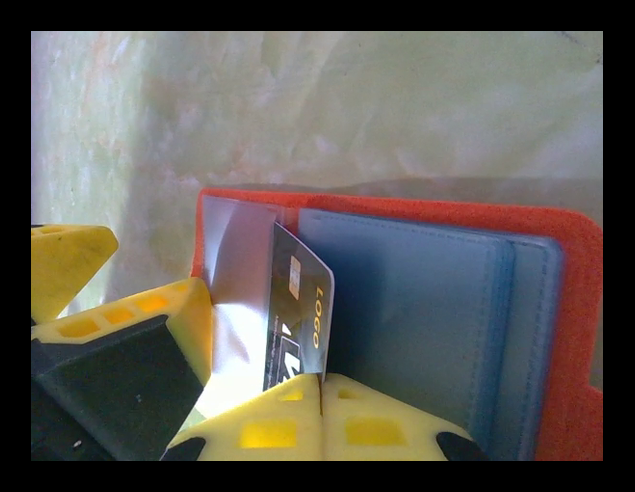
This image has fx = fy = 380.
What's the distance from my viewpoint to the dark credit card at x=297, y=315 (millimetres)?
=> 112 millimeters
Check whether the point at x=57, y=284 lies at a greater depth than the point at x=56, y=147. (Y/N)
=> N
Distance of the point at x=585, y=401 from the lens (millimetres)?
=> 69 millimeters
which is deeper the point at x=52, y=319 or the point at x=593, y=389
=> The point at x=52, y=319
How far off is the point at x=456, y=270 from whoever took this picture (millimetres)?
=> 79 millimeters
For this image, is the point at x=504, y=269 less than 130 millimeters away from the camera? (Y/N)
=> Y
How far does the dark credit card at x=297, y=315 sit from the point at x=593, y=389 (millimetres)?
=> 72 millimeters
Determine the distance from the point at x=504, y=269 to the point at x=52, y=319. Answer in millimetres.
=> 228 millimeters
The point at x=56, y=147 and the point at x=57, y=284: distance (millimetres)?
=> 218 millimeters
